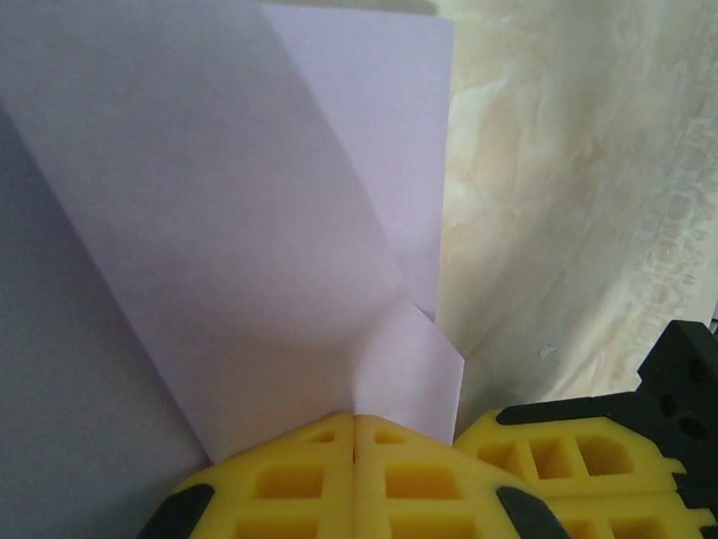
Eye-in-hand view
- lens-to-point (x=537, y=392) distance: 17.1cm
- distance camera to point (x=673, y=445): 10.8cm
- which nearer point (x=454, y=227) vs point (x=394, y=90): point (x=394, y=90)
- point (x=313, y=154) depth estimate: 7.0cm
- more distant of point (x=235, y=350) / point (x=78, y=28): point (x=235, y=350)
- Euclidean point (x=313, y=154)–point (x=537, y=392): 14.0cm
- direct distance point (x=673, y=445)–point (x=394, y=90): 10.4cm
